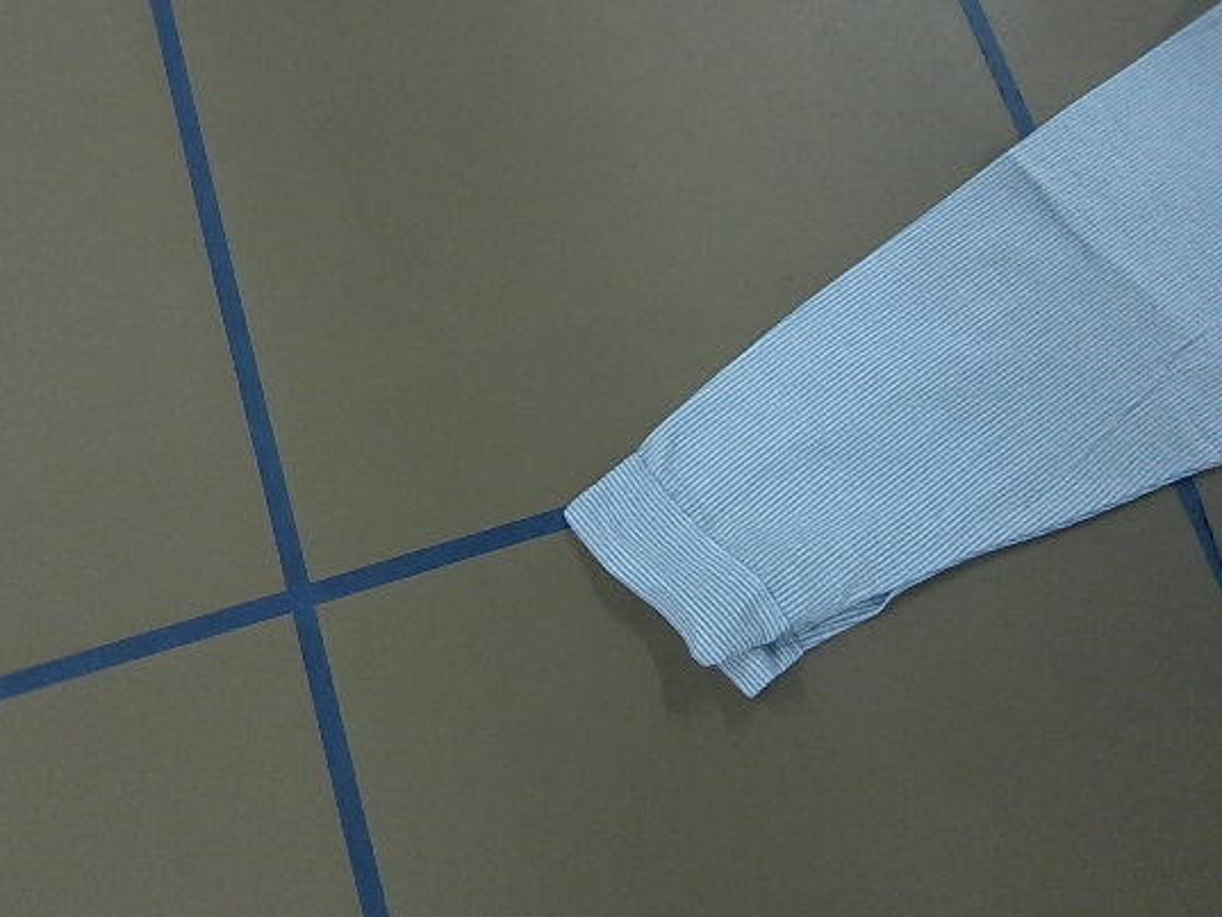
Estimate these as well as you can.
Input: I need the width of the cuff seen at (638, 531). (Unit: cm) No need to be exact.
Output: About 4 centimeters.
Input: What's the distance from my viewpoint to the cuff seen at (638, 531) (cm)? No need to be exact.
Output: Close to 47 centimeters.
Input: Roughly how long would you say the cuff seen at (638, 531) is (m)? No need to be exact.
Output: 0.11 meters end to end.
